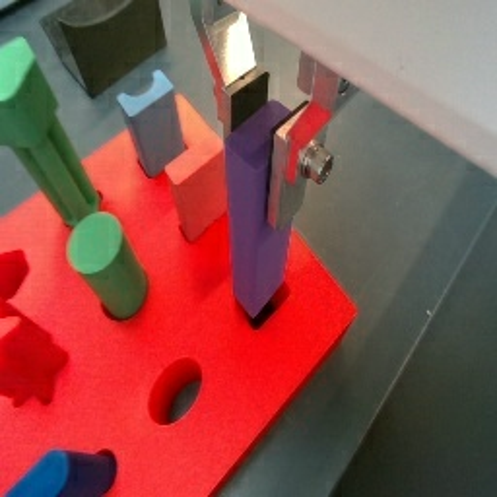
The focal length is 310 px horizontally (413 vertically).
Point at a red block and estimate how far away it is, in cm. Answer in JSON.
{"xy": [197, 181], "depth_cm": 20.3}
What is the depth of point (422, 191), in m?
0.310
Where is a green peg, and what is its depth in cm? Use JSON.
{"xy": [99, 249], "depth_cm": 17.8}
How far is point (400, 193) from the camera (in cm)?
31.0
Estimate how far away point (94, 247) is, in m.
0.179
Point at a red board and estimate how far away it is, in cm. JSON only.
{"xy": [191, 321], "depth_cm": 21.3}
